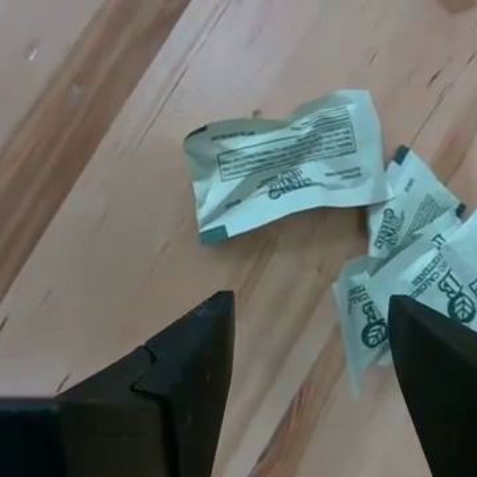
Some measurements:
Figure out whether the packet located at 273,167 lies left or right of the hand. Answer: For the packet located at 273,167, it's left.
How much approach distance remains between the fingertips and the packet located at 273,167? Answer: 3.2 cm ahead.
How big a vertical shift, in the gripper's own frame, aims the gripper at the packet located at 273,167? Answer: 3.2 cm up in the tool frame.
